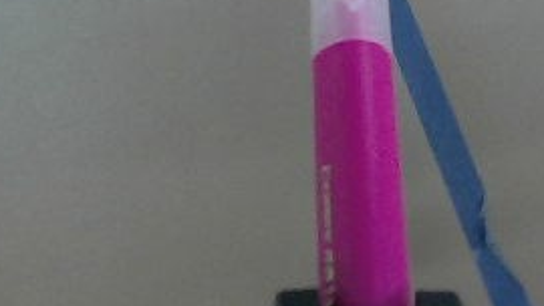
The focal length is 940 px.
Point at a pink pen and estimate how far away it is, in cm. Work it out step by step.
Pixel: (357, 200)
Opposite edges: (317, 198), (405, 193)
Apparent span = √((405 - 317)² + (198 - 193)²) = 88 px
Physical span ≈ 1.5 cm
Depth = focal length × physical span / apparent span = 940 × 1.5 / 88 = 16.0 cm
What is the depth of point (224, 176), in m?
0.249
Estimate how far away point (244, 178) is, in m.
0.249
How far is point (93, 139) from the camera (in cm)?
25.0
